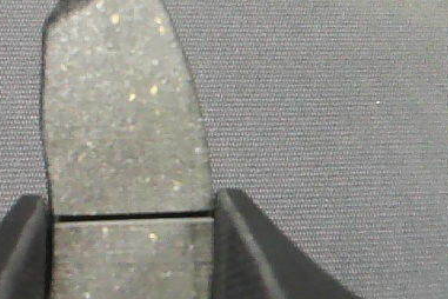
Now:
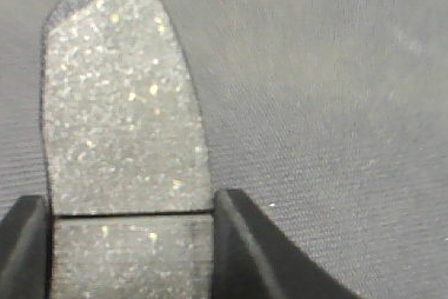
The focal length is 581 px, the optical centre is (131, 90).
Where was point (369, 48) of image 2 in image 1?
out of view
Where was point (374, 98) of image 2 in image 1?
out of view
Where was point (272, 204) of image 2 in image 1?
[379, 96]
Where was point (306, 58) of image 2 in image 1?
out of view
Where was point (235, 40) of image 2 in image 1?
out of view
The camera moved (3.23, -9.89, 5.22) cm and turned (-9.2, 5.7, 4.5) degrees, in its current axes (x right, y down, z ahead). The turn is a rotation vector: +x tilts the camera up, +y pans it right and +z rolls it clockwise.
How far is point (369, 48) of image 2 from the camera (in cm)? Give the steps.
Match in image 1: out of view, so can't triangulate
Depth ≈ 26.8 cm
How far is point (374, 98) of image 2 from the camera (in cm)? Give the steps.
Match in image 1: out of view, so can't triangulate
Depth ≈ 26.2 cm
